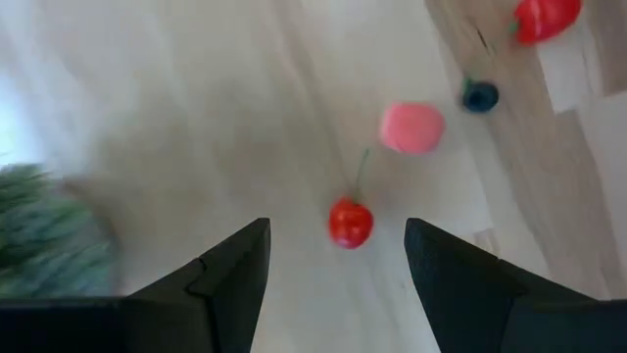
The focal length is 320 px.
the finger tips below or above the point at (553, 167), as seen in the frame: below
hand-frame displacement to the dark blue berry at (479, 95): 2.7 inches to the right, then 1.6 inches up, then 2.4 inches forward
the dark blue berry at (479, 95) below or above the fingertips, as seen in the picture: above
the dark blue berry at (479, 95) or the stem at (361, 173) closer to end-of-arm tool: the stem
